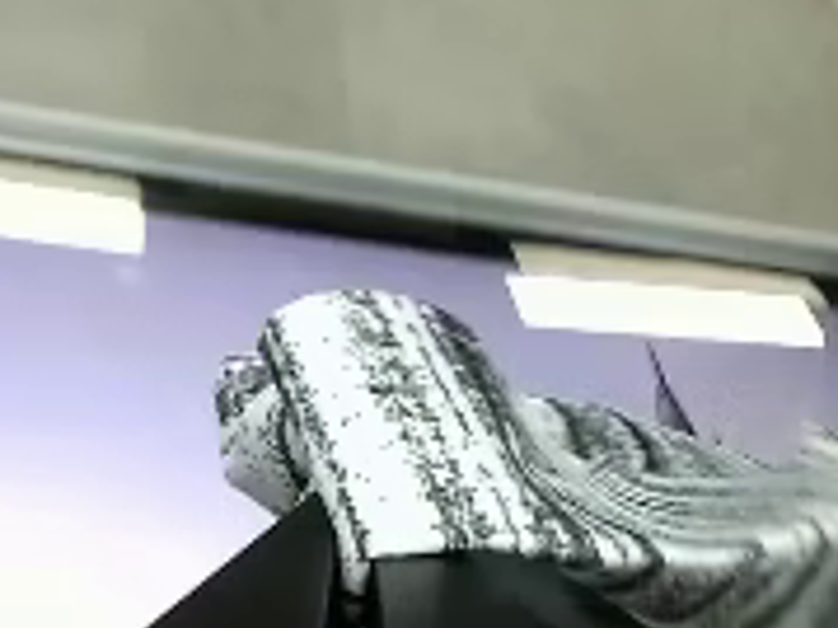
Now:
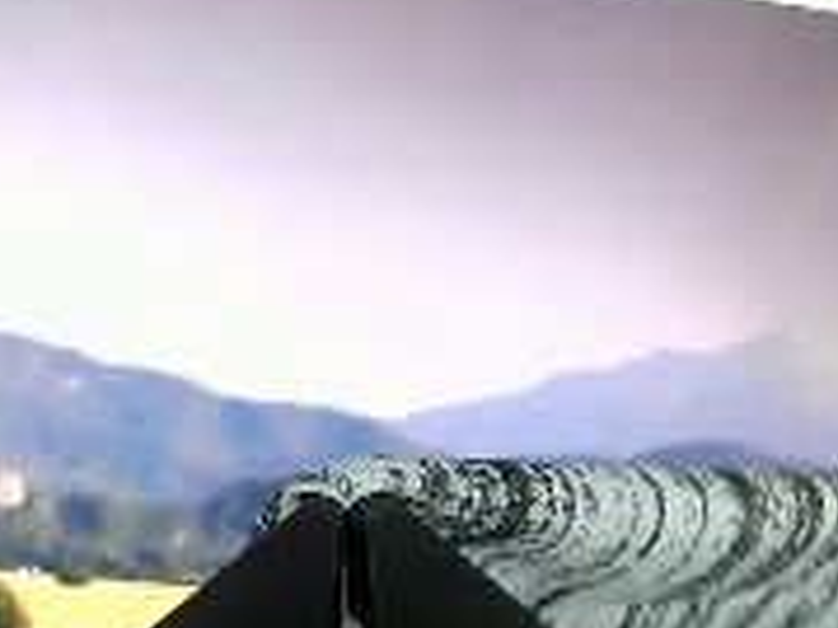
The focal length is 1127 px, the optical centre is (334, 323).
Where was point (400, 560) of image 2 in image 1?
on the gripper
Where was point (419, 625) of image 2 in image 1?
on the gripper
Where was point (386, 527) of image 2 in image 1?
on the gripper
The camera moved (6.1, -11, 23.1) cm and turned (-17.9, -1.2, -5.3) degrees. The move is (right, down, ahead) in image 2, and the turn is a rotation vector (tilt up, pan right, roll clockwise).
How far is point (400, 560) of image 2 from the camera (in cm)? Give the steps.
In image 1: it moves with the camera, so can't triangulate
Depth by eye ≈ 13.6 cm
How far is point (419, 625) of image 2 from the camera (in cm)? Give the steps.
In image 1: it moves with the camera, so can't triangulate
Depth by eye ≈ 12.4 cm
